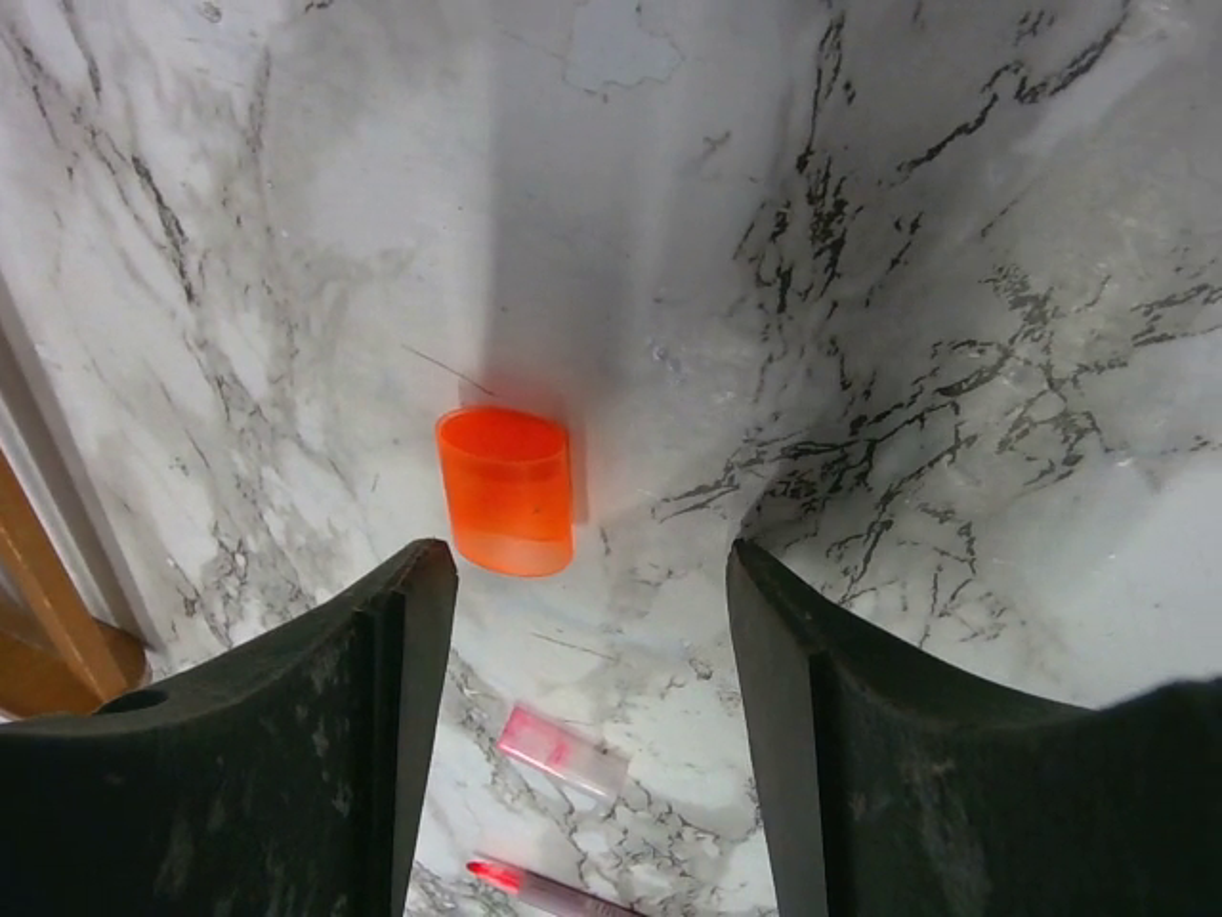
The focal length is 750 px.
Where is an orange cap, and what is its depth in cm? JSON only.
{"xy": [503, 457], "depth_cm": 14.0}
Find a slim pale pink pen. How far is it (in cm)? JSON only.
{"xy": [527, 887], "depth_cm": 31.5}
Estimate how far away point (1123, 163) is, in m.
0.09
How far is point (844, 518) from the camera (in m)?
0.14
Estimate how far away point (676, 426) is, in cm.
13.6
